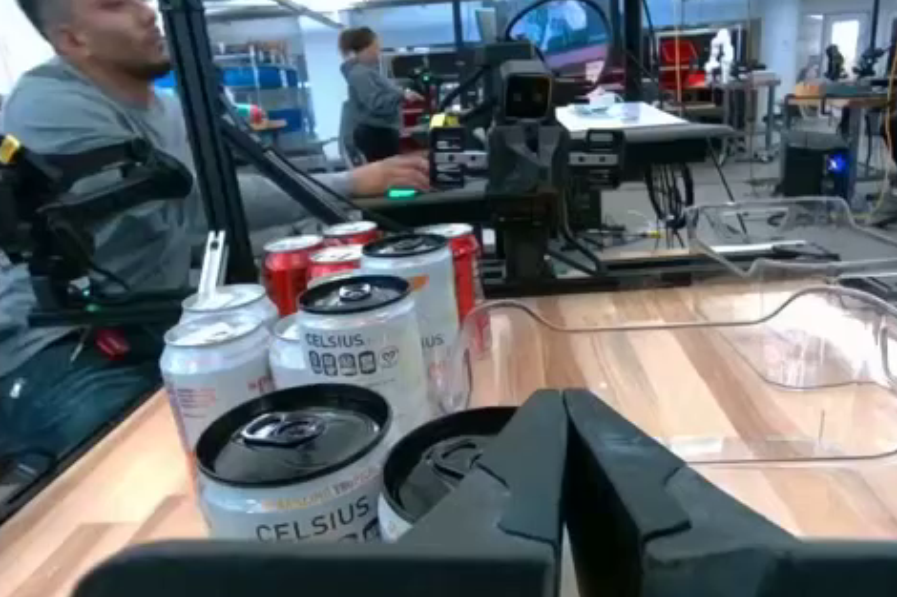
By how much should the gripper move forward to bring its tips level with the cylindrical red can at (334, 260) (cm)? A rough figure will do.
39cm
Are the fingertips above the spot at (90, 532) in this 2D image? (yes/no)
Yes
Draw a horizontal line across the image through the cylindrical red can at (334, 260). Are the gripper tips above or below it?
Below
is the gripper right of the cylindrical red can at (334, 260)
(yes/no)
Yes
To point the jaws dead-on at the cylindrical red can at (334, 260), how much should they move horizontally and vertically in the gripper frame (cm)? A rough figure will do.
14cm to the left, 8cm down
